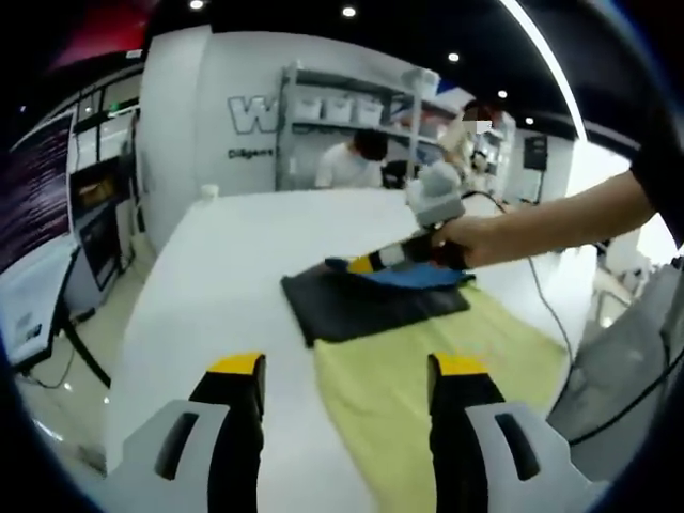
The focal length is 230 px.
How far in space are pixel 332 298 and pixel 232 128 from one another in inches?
101.35

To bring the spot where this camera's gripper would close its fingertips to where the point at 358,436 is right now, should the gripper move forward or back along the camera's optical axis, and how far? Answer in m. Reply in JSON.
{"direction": "forward", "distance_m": 0.040}

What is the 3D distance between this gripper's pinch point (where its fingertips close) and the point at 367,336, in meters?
0.172

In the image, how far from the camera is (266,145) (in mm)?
2305

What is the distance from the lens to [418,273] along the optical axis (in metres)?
0.433

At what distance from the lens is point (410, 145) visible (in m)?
2.450

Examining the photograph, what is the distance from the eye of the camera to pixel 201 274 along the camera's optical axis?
0.377m

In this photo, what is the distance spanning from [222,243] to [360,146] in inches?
42.35

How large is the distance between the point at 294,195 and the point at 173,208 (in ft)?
6.140

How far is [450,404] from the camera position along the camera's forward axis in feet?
0.203

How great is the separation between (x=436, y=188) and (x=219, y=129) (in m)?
2.637

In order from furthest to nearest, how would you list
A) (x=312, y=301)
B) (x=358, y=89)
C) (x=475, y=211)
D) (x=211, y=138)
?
(x=358, y=89)
(x=211, y=138)
(x=475, y=211)
(x=312, y=301)

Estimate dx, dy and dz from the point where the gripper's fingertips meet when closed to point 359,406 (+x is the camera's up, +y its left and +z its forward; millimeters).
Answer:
(-101, -15, 70)

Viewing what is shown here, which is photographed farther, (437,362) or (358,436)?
(358,436)

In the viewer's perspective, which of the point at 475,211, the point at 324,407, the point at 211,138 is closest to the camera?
the point at 324,407

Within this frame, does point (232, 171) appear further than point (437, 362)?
Yes

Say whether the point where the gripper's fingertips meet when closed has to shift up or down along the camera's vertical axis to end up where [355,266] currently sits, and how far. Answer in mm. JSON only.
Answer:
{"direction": "up", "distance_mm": 37}

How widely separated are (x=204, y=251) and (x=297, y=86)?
8.570 ft

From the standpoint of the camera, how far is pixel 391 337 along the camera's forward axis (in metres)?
0.287

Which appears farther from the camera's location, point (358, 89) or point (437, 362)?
point (358, 89)

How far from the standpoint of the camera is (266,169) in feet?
7.933

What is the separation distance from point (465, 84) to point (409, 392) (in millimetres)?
4911

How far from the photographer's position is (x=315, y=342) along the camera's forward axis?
0.262 m

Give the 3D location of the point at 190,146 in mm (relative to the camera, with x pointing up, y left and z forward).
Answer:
(1136, 1625, 1746)

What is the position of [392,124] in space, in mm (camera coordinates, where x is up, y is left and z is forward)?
(1837, -629, 2752)

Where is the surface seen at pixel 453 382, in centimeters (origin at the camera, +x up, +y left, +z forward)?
(-5.1, -4.3, 7.5)

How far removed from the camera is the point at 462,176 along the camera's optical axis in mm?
1708
